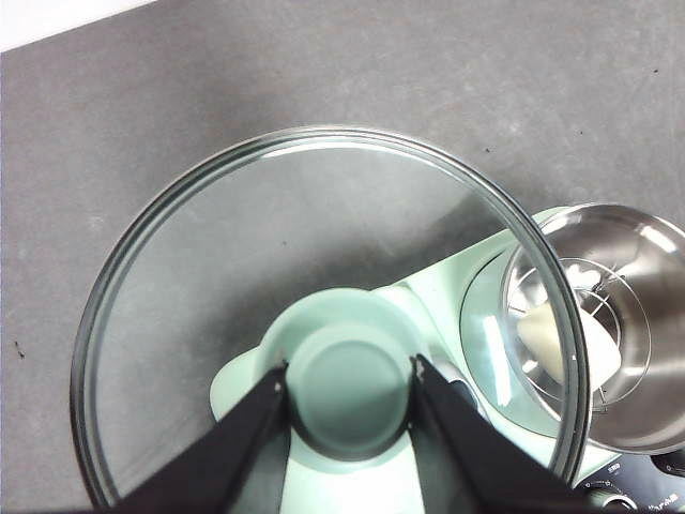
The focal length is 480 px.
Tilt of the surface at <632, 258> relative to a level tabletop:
68°
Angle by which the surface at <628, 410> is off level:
77°
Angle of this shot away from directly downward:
16°
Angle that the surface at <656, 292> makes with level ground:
63°
